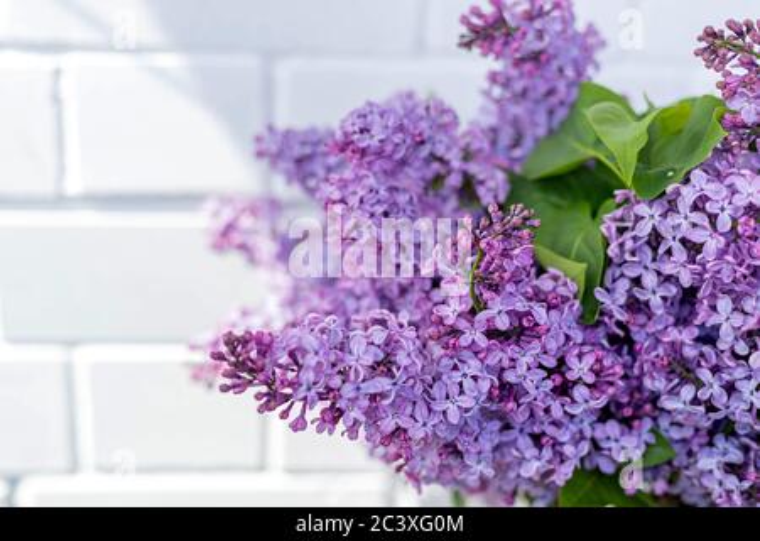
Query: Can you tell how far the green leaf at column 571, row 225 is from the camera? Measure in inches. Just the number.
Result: 25.2
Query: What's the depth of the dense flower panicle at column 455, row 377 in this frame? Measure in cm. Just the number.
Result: 57.5
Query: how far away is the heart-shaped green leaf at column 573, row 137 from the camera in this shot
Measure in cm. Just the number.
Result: 66.9
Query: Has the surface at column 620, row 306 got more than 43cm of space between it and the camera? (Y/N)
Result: Y
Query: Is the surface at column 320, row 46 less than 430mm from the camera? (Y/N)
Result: N
